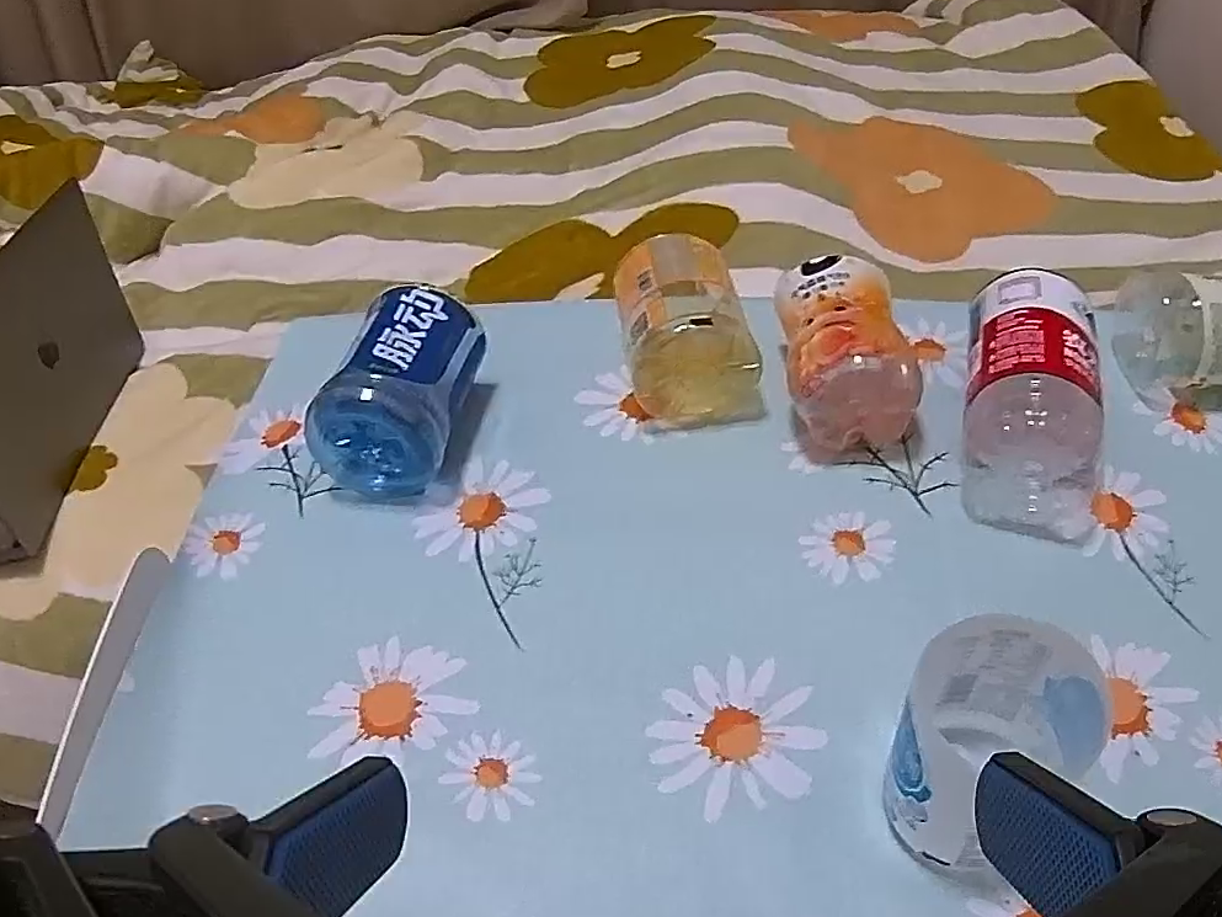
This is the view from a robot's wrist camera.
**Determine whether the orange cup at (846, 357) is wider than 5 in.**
No

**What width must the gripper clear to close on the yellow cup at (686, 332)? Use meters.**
Probably around 0.057 m.

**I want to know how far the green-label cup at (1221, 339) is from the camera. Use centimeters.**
I'd say 40.5 cm.

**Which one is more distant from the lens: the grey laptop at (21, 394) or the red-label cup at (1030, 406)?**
I'd go with the grey laptop.

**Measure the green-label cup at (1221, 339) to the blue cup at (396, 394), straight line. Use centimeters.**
It's about 40.0 cm.

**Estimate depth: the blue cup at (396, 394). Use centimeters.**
37.4 cm, roughly.

